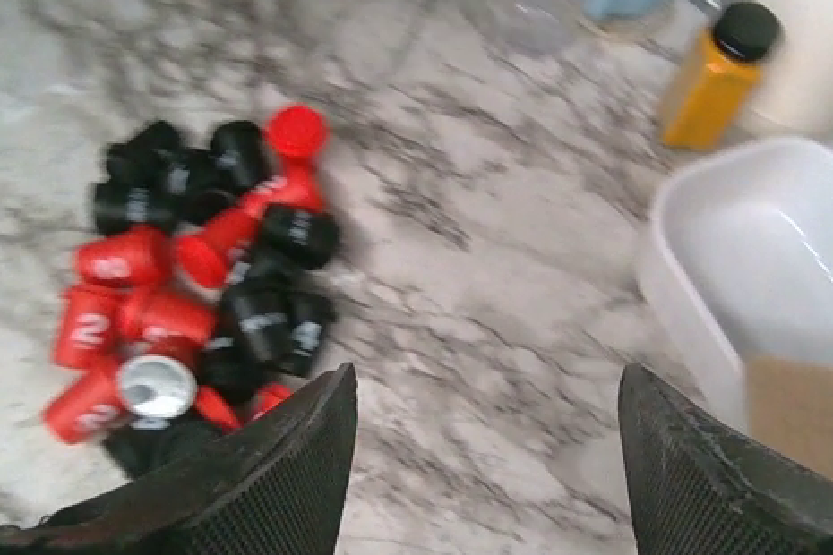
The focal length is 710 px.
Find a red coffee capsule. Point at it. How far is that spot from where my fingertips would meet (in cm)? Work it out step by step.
Where the fingertips would meet: pixel (471, 388), depth: about 14.9 cm
Red coffee capsule: pixel (86, 335), depth: about 36.2 cm
Forward = object depth - fingertip depth = 36.2 - 14.9 = 21.3 cm
Right of the fingertips: about -20.7 cm
Down from the fingertips: about -0.1 cm
Straight-line distance = sqrt(forward^2 + right^2 + down^2) = sqrt(21.3^2 + (-20.7)^2 + (-0.1)^2) = 29.7 cm
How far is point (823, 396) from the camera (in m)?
0.366
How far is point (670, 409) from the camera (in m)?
0.114
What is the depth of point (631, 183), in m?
0.499
